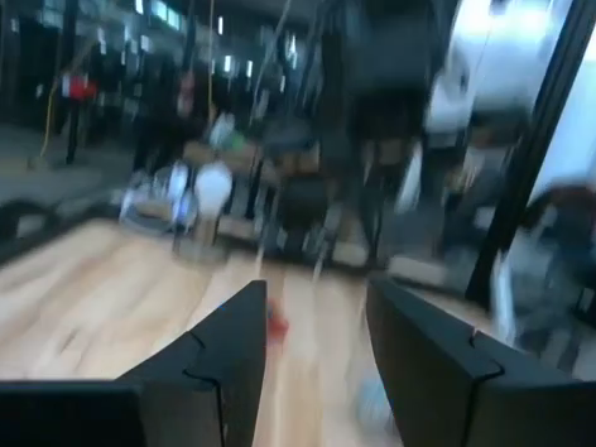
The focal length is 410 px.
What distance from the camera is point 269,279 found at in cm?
68.2

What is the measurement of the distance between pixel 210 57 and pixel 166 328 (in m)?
4.369

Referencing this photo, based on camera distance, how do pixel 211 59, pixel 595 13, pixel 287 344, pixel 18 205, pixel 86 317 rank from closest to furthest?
1. pixel 86 317
2. pixel 287 344
3. pixel 18 205
4. pixel 595 13
5. pixel 211 59

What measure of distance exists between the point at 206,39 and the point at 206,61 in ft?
0.714

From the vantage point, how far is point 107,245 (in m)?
0.649

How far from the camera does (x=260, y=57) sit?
4.273 m

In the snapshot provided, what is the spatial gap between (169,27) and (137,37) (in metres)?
0.400

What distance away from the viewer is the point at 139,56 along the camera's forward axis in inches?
175.05

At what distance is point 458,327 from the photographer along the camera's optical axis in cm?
7.6

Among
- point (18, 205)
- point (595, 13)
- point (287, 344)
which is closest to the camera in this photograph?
point (287, 344)

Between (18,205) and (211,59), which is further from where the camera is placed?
(211,59)

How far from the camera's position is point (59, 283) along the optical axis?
0.499m

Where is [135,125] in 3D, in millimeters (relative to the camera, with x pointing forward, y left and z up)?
(4577, 1844, 1111)

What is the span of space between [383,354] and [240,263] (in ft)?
2.096

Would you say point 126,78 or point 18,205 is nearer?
point 18,205

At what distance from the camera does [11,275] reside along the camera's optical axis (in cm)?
48.6

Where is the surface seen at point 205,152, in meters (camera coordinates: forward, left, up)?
(2.162, 0.495, 0.379)

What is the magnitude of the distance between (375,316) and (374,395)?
329mm

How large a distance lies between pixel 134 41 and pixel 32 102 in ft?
4.757

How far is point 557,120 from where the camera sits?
2.294ft

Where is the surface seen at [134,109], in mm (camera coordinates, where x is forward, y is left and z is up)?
(4546, 1847, 1289)

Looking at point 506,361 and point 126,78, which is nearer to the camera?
point 506,361

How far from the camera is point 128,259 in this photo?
2.036 feet
